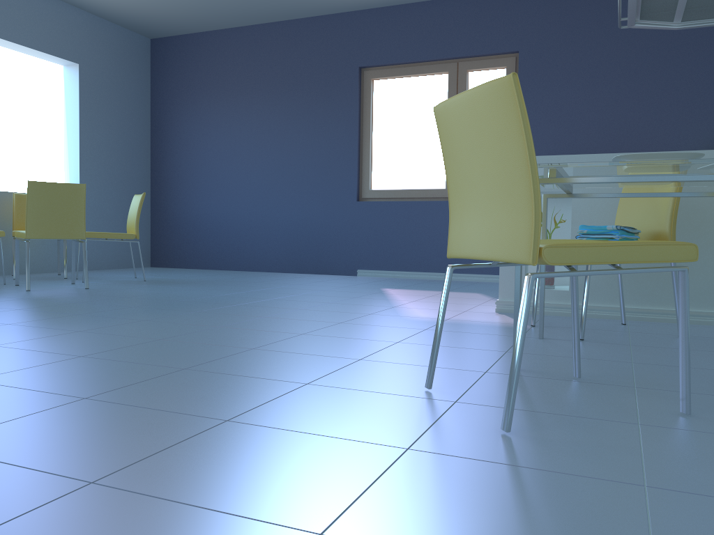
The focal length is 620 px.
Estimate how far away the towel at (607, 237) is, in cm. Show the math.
Endpoints: (575, 236), (639, 237)
Actual span ≈ 26.3 cm
Span in the image = √((639 − 575)² + (237 − 236)²) = 64 px
Depth = focal length × actual span / span in the image = 620 × 26.3 / 64 = 254.8 cm
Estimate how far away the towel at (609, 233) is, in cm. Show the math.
Endpoints: (578, 232), (640, 232)
Actual span ≈ 25.3 cm
Span in the image = 640 − 578 = 62 px
Depth = focal length × actual span / span in the image = 620 × 25.3 / 62 = 253.0 cm
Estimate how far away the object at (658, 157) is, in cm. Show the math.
Endpoints: (613, 157), (704, 155)
Actual span ≈ 25.3 cm
Span in the image = √((704 − 613)² + (157 − 155)²) = 91 px
Depth = focal length × actual span / span in the image = 620 × 25.3 / 91 = 172.4 cm
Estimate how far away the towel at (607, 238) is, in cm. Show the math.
Endpoints: (575, 238), (638, 238)
Actual span ≈ 26.1 cm
Span in the image = 638 − 575 = 63 px
Depth = focal length × actual span / span in the image = 620 × 26.1 / 63 = 256.9 cm
